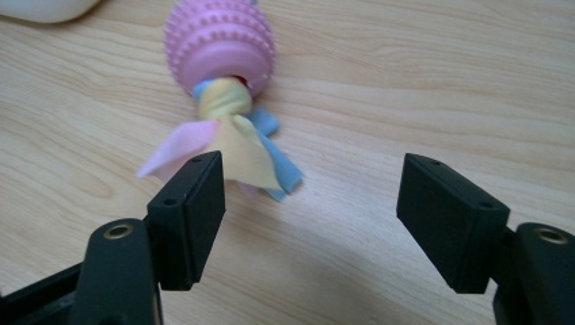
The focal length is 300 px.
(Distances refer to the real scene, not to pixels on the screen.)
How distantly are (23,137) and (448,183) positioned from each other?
212 millimetres

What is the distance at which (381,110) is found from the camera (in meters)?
0.168

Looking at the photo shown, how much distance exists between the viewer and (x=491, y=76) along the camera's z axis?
7.05 inches

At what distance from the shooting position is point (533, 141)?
0.156 metres

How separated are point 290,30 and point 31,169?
176mm

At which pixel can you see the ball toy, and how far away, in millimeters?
(220, 46), 128 millimeters

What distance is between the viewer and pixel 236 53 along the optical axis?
0.132 metres

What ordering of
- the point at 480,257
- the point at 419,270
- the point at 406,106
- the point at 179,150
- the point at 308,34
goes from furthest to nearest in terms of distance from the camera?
the point at 308,34, the point at 406,106, the point at 419,270, the point at 179,150, the point at 480,257

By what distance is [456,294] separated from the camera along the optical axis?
0.396 feet

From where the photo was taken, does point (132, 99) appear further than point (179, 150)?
Yes

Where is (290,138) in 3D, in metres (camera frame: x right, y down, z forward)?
(0.003, -0.013, 0.160)

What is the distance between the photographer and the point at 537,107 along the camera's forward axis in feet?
0.546

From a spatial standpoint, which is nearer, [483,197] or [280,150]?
[483,197]

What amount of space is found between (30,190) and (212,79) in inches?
4.37

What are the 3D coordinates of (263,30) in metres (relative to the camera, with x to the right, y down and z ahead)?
(-0.011, -0.063, 0.140)

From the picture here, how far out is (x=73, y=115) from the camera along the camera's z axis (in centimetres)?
17.2

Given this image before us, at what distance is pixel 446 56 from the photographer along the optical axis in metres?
0.189

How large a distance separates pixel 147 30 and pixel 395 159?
0.190 m
